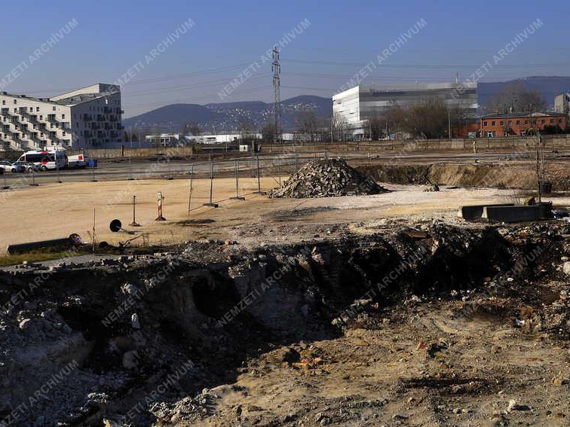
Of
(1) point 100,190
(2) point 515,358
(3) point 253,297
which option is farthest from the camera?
(1) point 100,190

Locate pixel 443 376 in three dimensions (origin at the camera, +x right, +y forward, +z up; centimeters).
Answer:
(256, 1099, -264)

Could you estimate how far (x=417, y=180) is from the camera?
43607 millimetres

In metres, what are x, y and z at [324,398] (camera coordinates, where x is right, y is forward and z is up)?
(0.58, 9.95, -2.75)

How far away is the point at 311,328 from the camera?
1389cm

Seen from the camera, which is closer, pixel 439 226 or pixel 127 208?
pixel 439 226

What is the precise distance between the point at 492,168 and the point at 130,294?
107 feet

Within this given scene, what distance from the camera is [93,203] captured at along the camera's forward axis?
32929mm

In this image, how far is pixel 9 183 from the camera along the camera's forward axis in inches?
1975

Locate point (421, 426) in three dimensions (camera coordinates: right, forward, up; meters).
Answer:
(1.73, 8.65, -2.73)

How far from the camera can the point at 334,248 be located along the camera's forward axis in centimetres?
1712

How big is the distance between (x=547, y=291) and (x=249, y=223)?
10562 mm

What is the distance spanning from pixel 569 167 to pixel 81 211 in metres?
26.2

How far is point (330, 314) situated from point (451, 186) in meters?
24.7

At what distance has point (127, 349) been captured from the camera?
11337 millimetres

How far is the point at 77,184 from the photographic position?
4693cm

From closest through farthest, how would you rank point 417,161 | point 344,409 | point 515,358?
point 344,409
point 515,358
point 417,161

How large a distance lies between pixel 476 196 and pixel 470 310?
1602cm

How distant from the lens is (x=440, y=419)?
8.86 meters

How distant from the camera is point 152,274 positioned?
1369cm

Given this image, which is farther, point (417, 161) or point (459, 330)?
point (417, 161)

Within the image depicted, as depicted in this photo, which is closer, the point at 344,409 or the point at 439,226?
the point at 344,409

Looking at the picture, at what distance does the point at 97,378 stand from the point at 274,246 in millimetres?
7454
